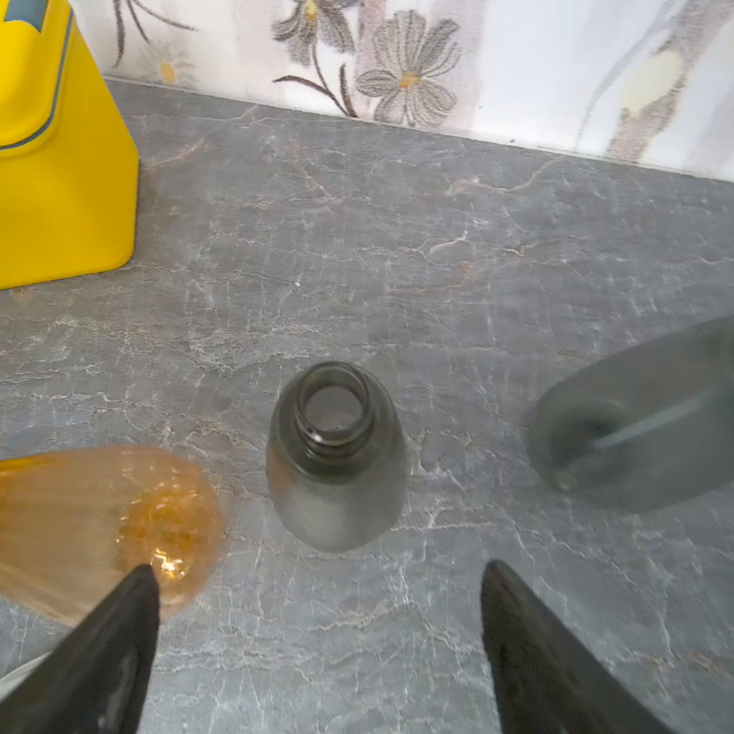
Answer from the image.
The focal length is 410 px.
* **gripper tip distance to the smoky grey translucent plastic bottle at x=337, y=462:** 0.06 metres
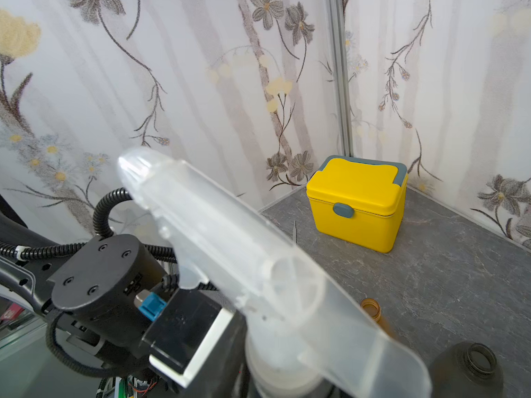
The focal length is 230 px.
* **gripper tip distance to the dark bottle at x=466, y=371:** 0.06 metres
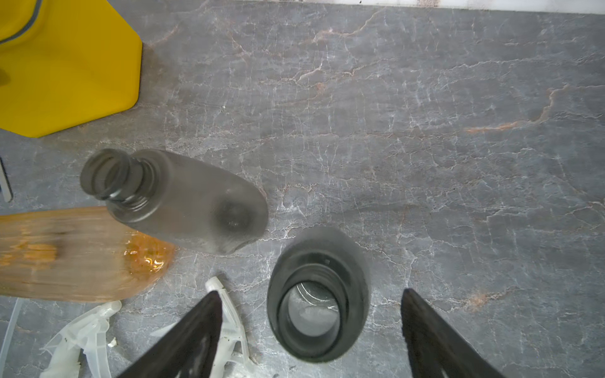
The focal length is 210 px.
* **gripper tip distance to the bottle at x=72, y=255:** 0.37 metres
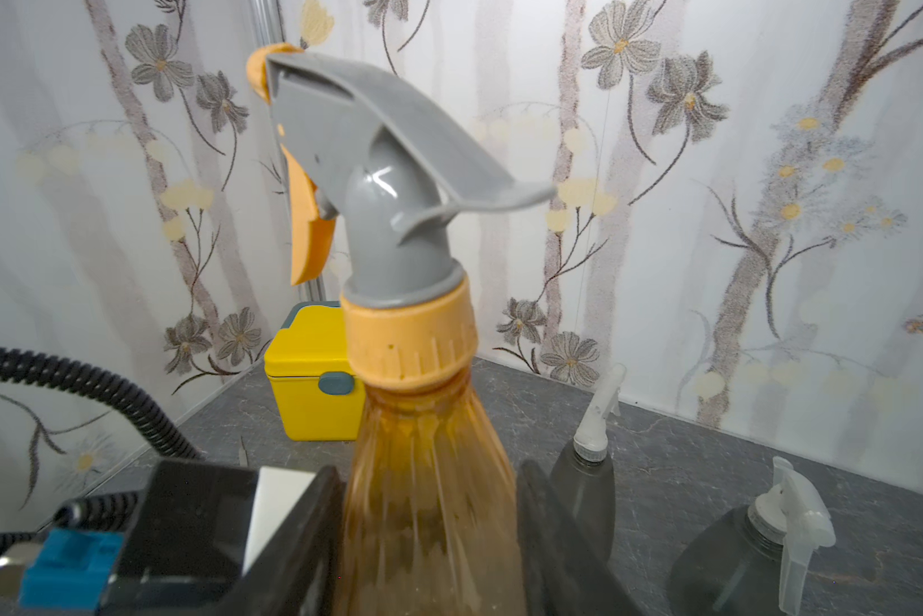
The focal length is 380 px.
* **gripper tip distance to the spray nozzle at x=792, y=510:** 0.36 metres
